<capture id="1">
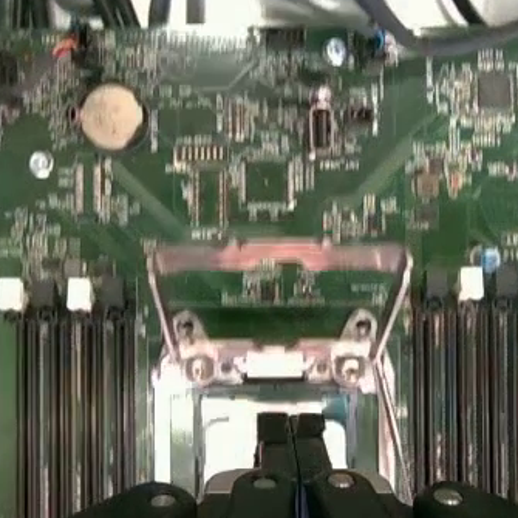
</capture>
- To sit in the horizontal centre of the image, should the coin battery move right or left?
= right
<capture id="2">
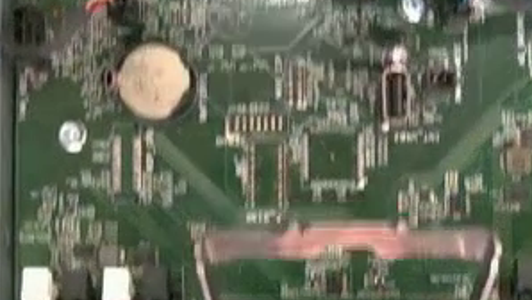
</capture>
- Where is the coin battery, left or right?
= left
